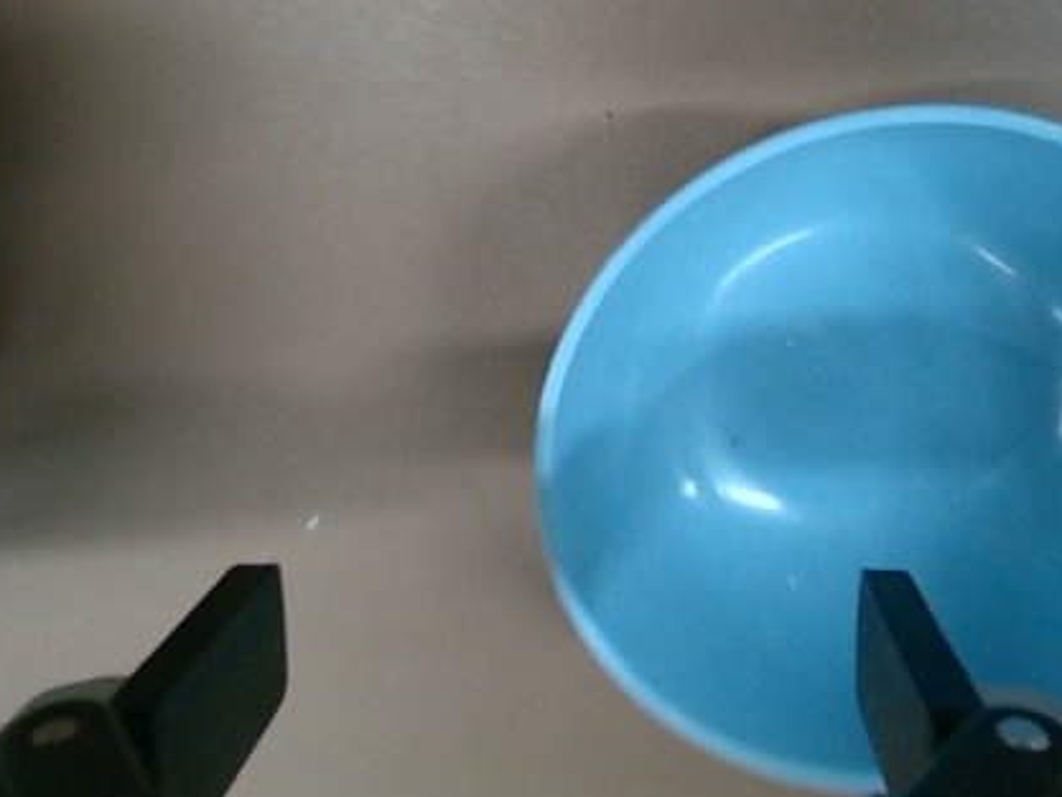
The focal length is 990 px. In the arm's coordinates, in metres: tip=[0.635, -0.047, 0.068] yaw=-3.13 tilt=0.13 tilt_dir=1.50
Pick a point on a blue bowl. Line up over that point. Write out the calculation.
Blue bowl: pixel (938, 339)
Spot straight below the gripper: (580, 544)
Offset right in the picture ≈ 0.077 m
Offset up in the picture ≈ 0.030 m
Picture right, in the arm's axes = (cos(yaw), sin(yaw)) = (cos(-3.13), sin(-3.13)) = (-1.000, -0.012)
Picture up, in the arm's axes = (-sin(yaw), cos(yaw)) = (0.012, -1.000)
Move = offset right × picture right + offset up × picture up = 0.077 × (-1.000, -0.012) + 0.030 × (0.012, -1.000) = (-0.077, -0.031) m
Goal = tip + move = (0.635, -0.047) + (-0.077, -0.031) = (0.558, -0.078) m
Length of the move = √((-0.077)² + (-0.031)²) = 0.083 m
Lined up already (within 0.02 m)? 0.083 ≥ 0.02, so no
